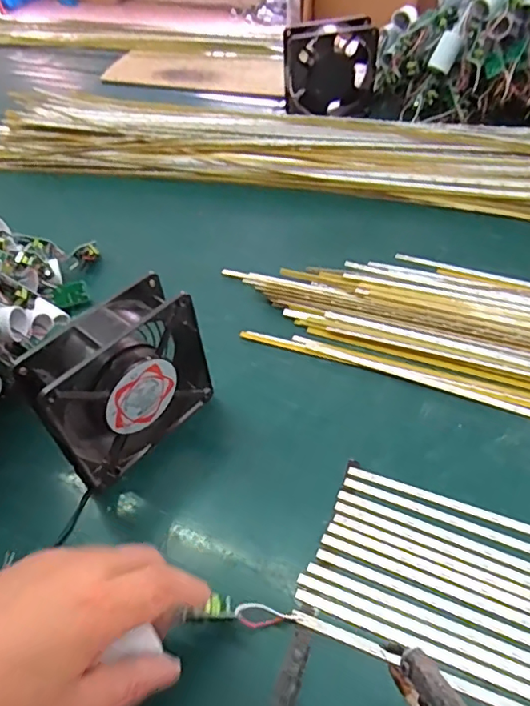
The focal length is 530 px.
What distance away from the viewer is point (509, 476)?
0.38 meters

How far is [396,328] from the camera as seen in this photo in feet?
1.55

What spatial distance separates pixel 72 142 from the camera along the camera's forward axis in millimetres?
723

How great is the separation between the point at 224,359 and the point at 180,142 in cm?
36.6

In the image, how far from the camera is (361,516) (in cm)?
36.9

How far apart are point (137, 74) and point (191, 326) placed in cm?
75.3

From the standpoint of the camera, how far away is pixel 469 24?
26.74 inches

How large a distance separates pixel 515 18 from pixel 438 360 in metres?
0.48

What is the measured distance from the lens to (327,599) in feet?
1.10

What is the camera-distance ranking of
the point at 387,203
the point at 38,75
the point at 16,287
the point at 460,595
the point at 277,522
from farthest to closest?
the point at 38,75
the point at 387,203
the point at 16,287
the point at 277,522
the point at 460,595

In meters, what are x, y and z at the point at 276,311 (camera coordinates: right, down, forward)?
(0.011, -0.039, 0.509)

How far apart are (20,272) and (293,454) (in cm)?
30.6

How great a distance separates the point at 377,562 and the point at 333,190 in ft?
1.44

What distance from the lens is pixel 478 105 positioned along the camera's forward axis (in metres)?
0.72

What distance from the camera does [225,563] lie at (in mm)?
355

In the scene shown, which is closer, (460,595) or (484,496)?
(460,595)

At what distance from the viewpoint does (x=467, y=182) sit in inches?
24.02

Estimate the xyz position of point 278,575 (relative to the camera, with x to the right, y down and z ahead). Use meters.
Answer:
(0.009, 0.146, 0.347)

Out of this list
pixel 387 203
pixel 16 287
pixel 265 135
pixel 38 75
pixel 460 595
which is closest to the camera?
pixel 460 595

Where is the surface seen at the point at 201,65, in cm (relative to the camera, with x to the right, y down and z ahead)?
(-11.4, -51.5, 95.2)

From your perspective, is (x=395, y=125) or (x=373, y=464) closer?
(x=373, y=464)

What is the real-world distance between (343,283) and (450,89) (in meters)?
0.39

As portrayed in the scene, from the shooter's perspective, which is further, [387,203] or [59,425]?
[387,203]
